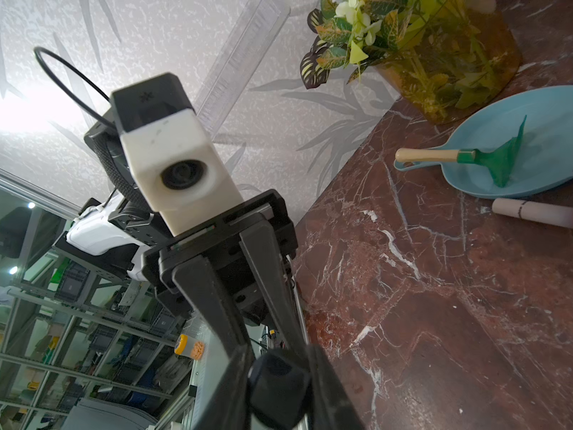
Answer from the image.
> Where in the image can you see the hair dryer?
Not in this picture
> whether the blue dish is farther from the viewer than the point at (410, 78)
No
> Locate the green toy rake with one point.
(492, 158)
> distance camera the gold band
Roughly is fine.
Not in the image
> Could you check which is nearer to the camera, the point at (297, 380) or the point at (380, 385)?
The point at (297, 380)
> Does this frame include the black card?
No
